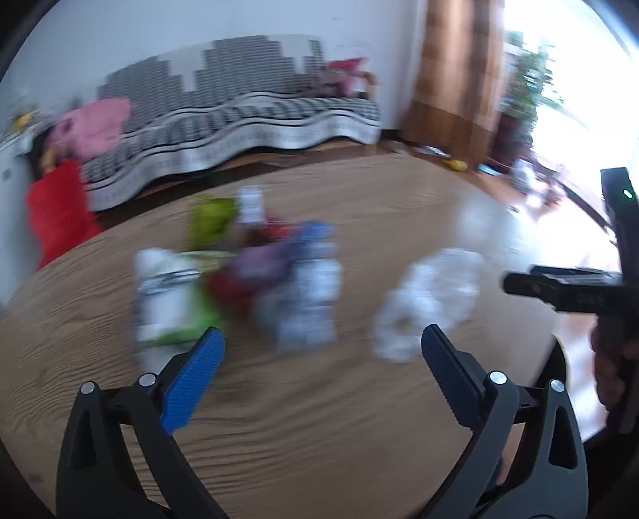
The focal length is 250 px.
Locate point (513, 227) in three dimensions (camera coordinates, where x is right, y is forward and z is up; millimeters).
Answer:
(392, 382, 63)

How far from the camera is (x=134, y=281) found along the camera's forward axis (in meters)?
0.271

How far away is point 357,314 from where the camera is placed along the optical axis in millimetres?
252

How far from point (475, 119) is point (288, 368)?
83.48 inches

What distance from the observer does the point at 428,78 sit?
61.84 inches

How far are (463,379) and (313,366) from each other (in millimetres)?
163

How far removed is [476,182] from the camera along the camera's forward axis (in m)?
1.557

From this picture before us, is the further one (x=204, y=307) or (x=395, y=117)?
(x=395, y=117)

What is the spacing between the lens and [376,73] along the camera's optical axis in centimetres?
159.3

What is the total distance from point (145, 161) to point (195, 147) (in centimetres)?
21.7

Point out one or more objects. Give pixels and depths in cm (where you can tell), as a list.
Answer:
- pink cushion (95, 127)
- round wooden table (319, 418): 17.4 cm
- black-and-white cover (239, 119): 84.9 cm

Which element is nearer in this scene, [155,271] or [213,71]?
[155,271]

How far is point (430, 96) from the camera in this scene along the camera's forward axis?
167.0 cm

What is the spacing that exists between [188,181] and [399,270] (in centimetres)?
91.1

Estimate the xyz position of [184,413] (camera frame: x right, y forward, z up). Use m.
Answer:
(-0.048, 0.064, -0.055)

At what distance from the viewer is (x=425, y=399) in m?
0.182

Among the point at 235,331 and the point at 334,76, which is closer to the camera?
the point at 235,331

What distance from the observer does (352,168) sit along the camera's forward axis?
50.9cm
